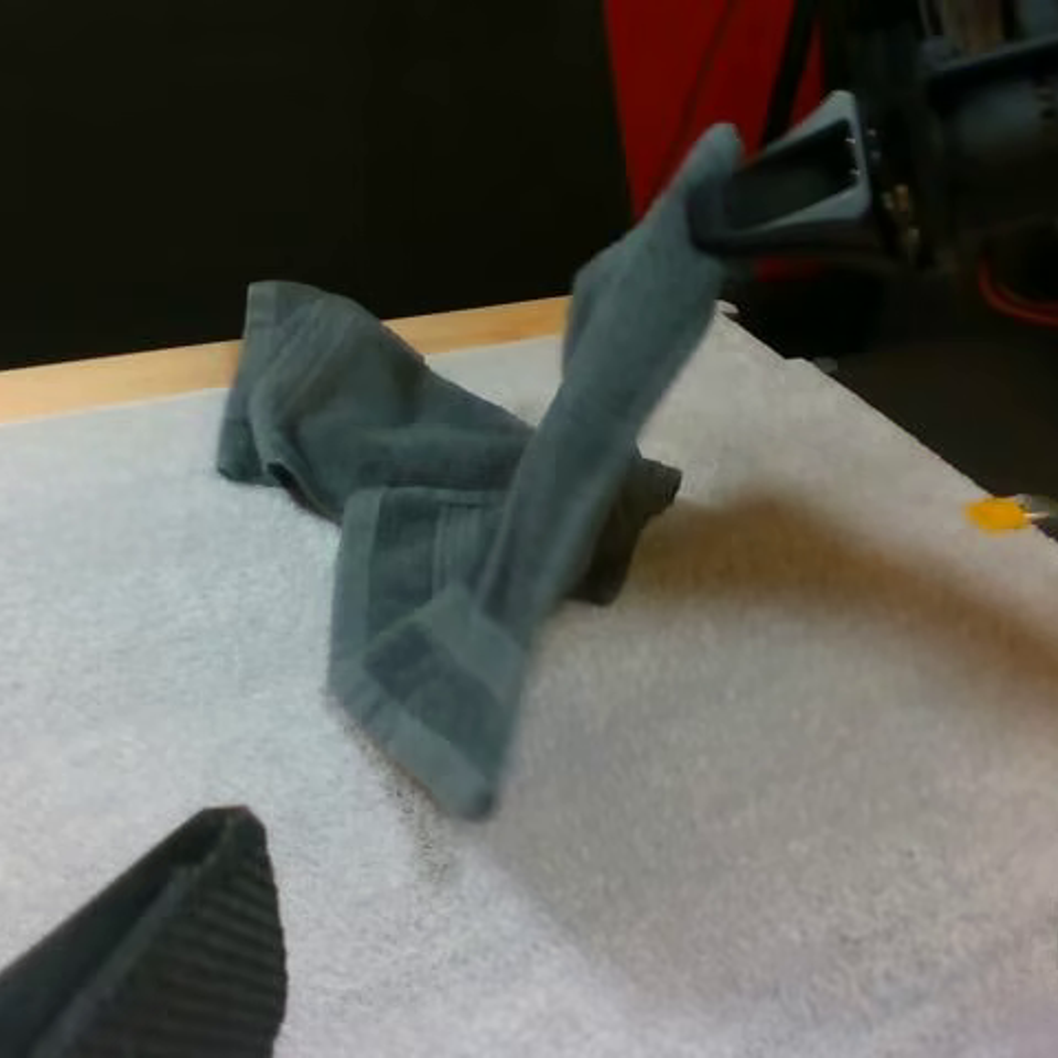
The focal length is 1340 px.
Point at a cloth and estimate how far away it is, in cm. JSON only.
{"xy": [474, 523], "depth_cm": 67.0}
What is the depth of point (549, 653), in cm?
64.2
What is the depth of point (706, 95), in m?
1.264
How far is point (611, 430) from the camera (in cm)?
49.4
